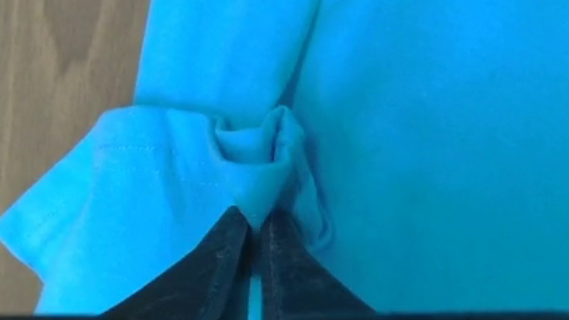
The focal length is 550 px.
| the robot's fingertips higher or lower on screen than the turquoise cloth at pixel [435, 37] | lower |
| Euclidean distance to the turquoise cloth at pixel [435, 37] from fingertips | 6.6 centimetres |
